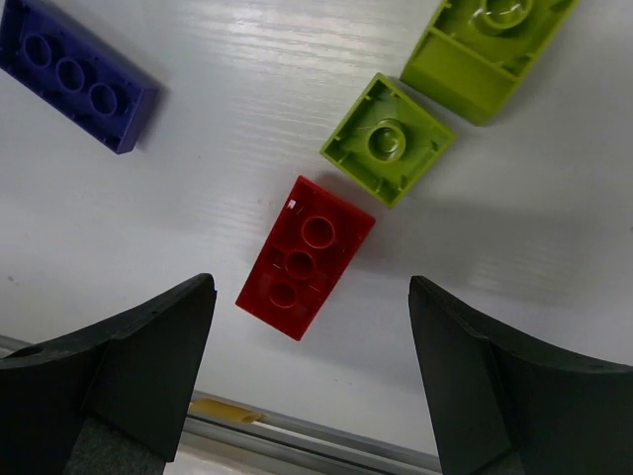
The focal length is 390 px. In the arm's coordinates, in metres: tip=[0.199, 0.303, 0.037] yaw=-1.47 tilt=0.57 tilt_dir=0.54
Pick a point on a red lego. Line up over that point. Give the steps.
Red lego: at (319, 232)
Going straight down, the gripper lands at: (313, 280)
Offset right in the image ~ 0.003 m
Offset up in the image ~ 0.019 m
Image right, in the arm's axes = (cos(yaw), sin(yaw)) = (cos(-1.47), sin(-1.47)) = (0.101, -0.995)
Image up, in the arm's axes = (-sin(yaw), cos(yaw)) = (0.995, 0.101)
Move = offset right * image right + offset up * image up = 0.003 * (0.101, -0.995) + 0.019 * (0.995, 0.101) = (0.019, -0.001) m
New position = tip + move = (0.199, 0.303) + (0.019, -0.001) = (0.218, 0.302) m
Distance to move = sqrt(0.019**2 + (-0.001)**2) = 0.019 m
Lined up already (within 0.02 m)? 0.019 < 0.02, so yes
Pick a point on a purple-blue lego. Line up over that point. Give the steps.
Purple-blue lego: at (49, 51)
Going straight down, the gripper lands at: (313, 280)
Offset right in the image ~ -0.109 m
Offset up in the image ~ 0.083 m
Image right, in the arm's axes = (cos(yaw), sin(yaw)) = (cos(-1.47), sin(-1.47)) = (0.101, -0.995)
Image up, in the arm's axes = (-sin(yaw), cos(yaw)) = (0.995, 0.101)
Move = offset right * image right + offset up * image up = -0.109 * (0.101, -0.995) + 0.083 * (0.995, 0.101) = (0.072, 0.117) m
New position = tip + move = (0.199, 0.303) + (0.072, 0.117) = (0.271, 0.420) m
Distance to move = sqrt(0.072**2 + 0.117**2) = 0.137 m
Lined up already (within 0.02 m)? 0.137 >= 0.02, so no
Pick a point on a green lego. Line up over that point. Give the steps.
Green lego: at (388, 141)
Going straight down, the gripper lands at: (313, 280)
Offset right in the image ~ 0.027 m
Offset up in the image ~ 0.054 m
Image right, in the arm's axes = (cos(yaw), sin(yaw)) = (cos(-1.47), sin(-1.47)) = (0.101, -0.995)
Image up, in the arm's axes = (-sin(yaw), cos(yaw)) = (0.995, 0.101)
Move = offset right * image right + offset up * image up = 0.027 * (0.101, -0.995) + 0.054 * (0.995, 0.101) = (0.056, -0.021) m
New position = tip + move = (0.199, 0.303) + (0.056, -0.021) = (0.255, 0.282) m
Distance to move = sqrt(0.056**2 + (-0.021)**2) = 0.060 m
Lined up already (within 0.02 m)? 0.060 >= 0.02, so no
